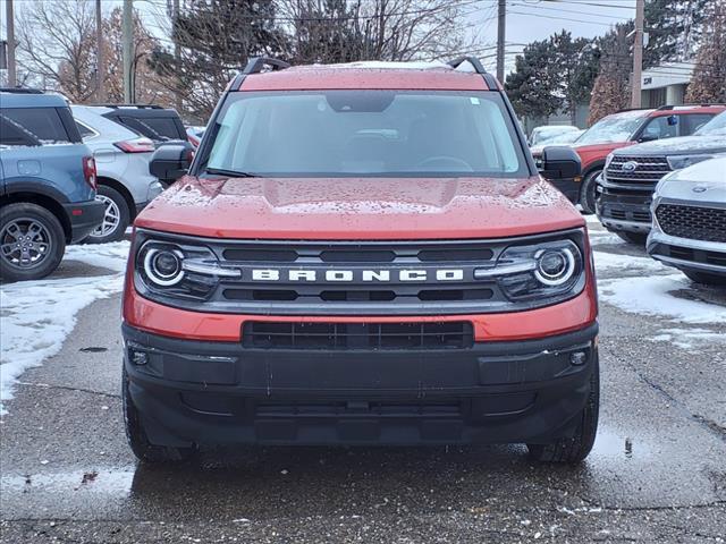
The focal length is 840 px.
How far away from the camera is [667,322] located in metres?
6.79

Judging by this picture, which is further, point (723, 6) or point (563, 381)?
point (723, 6)

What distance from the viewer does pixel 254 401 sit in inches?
124

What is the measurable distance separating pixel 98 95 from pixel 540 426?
4107 centimetres

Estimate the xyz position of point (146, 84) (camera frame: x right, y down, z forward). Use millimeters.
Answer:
(-11406, -9909, 44562)

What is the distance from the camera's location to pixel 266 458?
4.05 metres

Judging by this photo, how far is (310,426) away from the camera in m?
3.22

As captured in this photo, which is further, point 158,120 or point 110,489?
point 158,120

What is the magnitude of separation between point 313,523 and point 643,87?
53789mm

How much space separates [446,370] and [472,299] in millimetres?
279

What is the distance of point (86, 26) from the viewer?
4728 cm

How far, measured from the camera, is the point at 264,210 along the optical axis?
130 inches

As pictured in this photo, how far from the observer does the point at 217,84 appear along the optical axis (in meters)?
26.0

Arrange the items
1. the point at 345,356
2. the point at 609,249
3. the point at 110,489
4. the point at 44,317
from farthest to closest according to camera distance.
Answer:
the point at 609,249
the point at 44,317
the point at 110,489
the point at 345,356

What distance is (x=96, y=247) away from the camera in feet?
36.0

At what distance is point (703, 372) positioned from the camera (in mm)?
5398

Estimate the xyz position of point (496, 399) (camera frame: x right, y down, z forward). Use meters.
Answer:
(0.50, 0.48, 3.15)

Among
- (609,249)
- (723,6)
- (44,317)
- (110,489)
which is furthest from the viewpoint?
(723,6)

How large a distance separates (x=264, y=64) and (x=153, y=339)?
109 inches

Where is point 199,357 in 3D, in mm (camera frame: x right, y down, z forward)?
(-596, 311, 3070)

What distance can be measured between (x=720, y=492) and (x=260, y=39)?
2359 cm

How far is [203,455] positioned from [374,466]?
2.74 ft

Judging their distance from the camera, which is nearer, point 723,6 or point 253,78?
point 253,78
